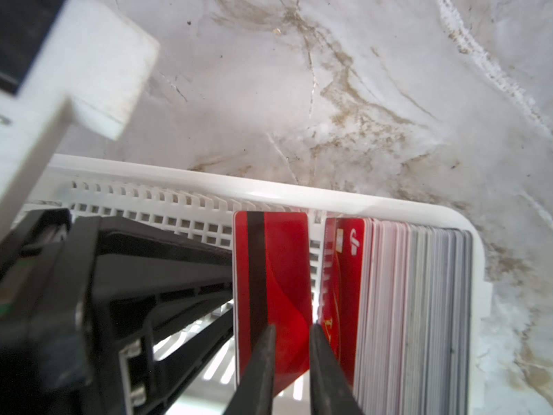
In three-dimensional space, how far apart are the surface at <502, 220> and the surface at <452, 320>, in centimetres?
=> About 9.1 centimetres apart.
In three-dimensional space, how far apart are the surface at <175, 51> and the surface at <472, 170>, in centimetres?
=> About 21.2 centimetres apart.
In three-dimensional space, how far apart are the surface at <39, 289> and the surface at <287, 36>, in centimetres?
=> About 17.3 centimetres apart.
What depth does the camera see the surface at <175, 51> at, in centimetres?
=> Roughly 17.0 centimetres from the viewpoint.
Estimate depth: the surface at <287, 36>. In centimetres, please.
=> The camera is 15.8 centimetres from the surface at <287, 36>.
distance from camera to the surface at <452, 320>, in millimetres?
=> It's roughly 81 millimetres from the lens.
